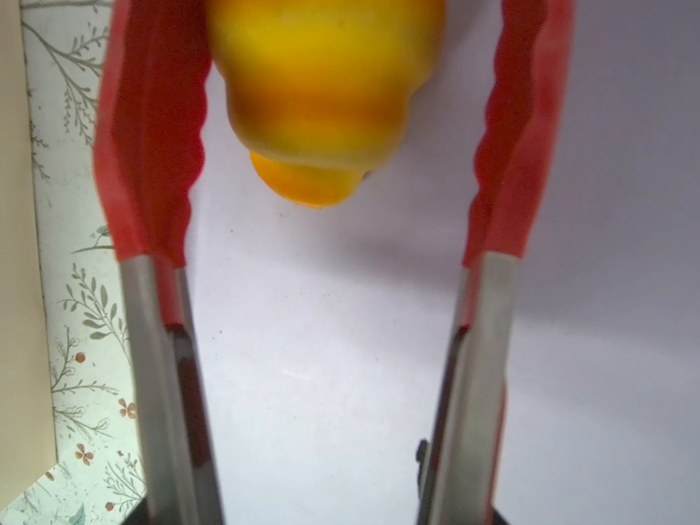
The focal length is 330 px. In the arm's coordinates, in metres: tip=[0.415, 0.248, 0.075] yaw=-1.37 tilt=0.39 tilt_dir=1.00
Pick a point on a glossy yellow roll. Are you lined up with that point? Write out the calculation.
Glossy yellow roll: pixel (326, 52)
Spot straight below the gripper: (346, 371)
Offset right in the image ≈ 0.002 m
Offset up in the image ≈ 0.101 m
Image right, in the arm's axes = (cos(yaw), sin(yaw)) = (cos(-1.37), sin(-1.37)) = (0.199, -0.980)
Image up, in the arm's axes = (-sin(yaw), cos(yaw)) = (0.980, 0.199)
Move = offset right × image right + offset up × image up = 0.002 × (0.199, -0.980) + 0.101 × (0.980, 0.199) = (0.099, 0.018) m
Goal = tip + move = (0.415, 0.248) + (0.099, 0.018) = (0.514, 0.266) m
Distance to move = √(0.099² + 0.018²) = 0.101 m
Lined up (within 0.02 m)? 0.101 ≥ 0.02, so no
